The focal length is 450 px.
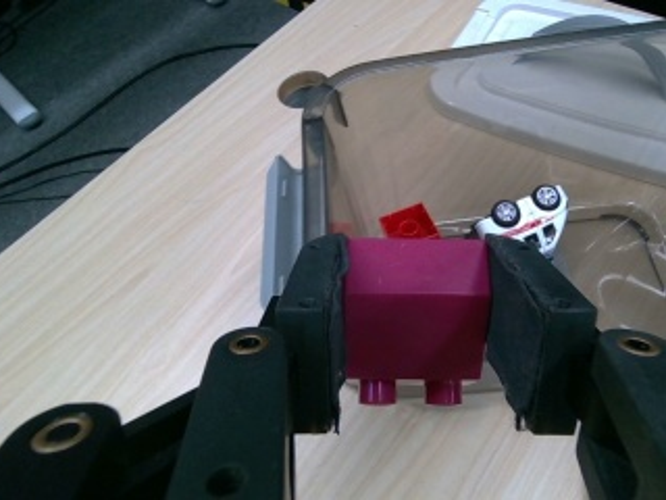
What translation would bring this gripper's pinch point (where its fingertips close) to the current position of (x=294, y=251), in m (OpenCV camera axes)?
(-0.037, -0.007, 0.094)

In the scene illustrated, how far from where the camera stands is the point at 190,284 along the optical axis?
1.101 ft

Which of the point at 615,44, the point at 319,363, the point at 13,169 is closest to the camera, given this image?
the point at 319,363

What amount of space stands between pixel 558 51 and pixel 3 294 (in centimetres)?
41.0

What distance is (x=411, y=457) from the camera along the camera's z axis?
25.0 cm

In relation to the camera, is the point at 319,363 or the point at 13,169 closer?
the point at 319,363

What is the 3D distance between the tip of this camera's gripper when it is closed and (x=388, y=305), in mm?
22

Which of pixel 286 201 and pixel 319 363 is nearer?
pixel 319 363

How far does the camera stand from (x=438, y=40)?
421 millimetres

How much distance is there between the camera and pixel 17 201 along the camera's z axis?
133.4cm

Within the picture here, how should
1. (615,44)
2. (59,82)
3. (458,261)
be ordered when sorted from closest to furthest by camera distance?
(458,261) < (615,44) < (59,82)

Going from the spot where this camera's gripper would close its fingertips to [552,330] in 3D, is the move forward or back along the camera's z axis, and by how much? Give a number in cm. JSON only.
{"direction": "back", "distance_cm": 4.3}

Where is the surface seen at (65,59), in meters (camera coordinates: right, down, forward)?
(-0.919, -0.659, 1.648)

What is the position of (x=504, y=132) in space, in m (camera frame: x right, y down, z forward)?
(0.136, -0.093, 0.346)

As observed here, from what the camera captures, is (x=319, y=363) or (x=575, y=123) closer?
(x=319, y=363)

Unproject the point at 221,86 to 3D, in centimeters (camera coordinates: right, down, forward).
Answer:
(-10.5, -15.6, 44.2)

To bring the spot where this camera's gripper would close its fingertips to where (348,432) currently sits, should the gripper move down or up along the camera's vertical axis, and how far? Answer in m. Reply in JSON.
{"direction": "down", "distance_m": 0.099}

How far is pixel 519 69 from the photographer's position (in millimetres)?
230

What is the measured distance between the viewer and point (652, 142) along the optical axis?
1.016ft

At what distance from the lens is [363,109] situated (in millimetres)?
237

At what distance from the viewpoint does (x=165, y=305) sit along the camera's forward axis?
1.085ft

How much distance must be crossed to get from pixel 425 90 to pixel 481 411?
0.600ft

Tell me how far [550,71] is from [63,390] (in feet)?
1.174

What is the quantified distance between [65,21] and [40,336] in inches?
73.83

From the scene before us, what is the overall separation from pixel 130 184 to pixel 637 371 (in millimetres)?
406

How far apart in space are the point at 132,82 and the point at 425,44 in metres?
1.365

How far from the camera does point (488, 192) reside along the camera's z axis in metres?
0.327
